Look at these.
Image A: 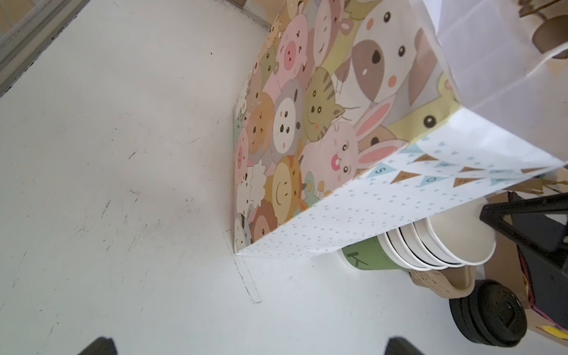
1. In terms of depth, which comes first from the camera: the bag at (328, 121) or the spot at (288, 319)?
The bag at (328, 121) is nearer.
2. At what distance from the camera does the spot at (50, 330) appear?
I'd estimate 8.5 inches.
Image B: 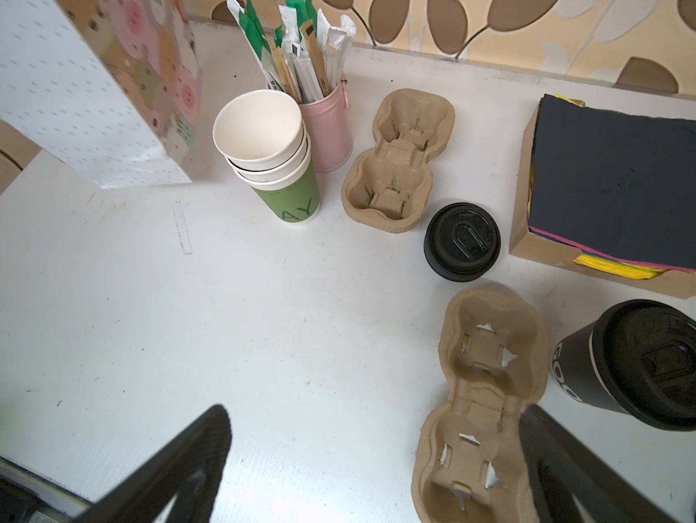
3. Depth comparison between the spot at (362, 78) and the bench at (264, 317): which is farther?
The spot at (362, 78) is further away.
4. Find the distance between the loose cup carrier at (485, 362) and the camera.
12.6 inches, roughly.
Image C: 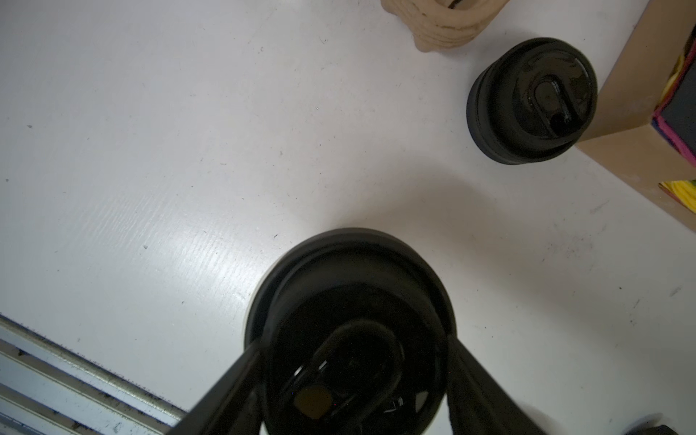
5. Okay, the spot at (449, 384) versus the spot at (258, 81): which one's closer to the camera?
The spot at (449, 384).
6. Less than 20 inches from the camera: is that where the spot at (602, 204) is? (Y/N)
Y.
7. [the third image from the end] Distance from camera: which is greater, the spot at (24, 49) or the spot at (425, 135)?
The spot at (24, 49) is deeper.
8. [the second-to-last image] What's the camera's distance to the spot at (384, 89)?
Approximately 19.5 inches.
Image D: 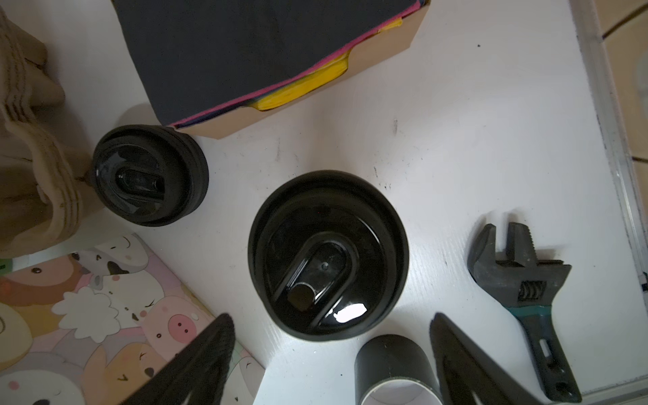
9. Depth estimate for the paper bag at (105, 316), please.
It's roughly 7.1 inches from the lens.
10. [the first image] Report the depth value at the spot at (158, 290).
I'd say 10.7 inches.
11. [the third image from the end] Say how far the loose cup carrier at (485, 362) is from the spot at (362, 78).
It comes to 18.5 inches.
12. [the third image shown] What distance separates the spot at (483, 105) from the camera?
Estimated at 7.7 inches.
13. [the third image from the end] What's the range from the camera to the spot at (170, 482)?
That's 2.7 inches.
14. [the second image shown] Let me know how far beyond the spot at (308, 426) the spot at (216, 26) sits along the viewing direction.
Estimated 11.6 inches.
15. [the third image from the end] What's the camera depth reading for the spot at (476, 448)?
Somewhere near 11.5 inches.
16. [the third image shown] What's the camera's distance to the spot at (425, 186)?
Somewhere near 8.7 inches.
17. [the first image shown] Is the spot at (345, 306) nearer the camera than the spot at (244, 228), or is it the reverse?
I'd say the spot at (244, 228).
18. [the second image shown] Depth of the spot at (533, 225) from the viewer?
Its depth is about 12.0 inches.
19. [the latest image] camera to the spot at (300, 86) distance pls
Looks like 7.2 inches.
